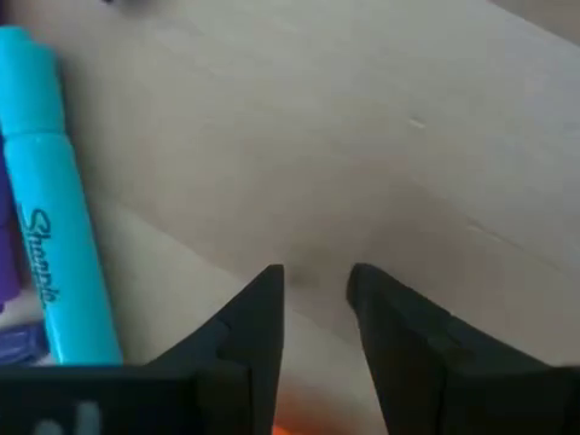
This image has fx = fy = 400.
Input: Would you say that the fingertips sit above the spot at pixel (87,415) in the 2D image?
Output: Yes.
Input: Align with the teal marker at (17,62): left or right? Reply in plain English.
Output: To bring the tool in line with the teal marker at (17,62), nudge it left.
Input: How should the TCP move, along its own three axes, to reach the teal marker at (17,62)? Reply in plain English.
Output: In gripper coordinates, the offset from the fingertips to the teal marker at (17,62) is 8.0 cm left, 5.8 cm up and 1.0 cm forward.
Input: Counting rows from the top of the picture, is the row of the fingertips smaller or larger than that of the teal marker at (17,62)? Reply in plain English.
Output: The row number is larger for the fingertips.
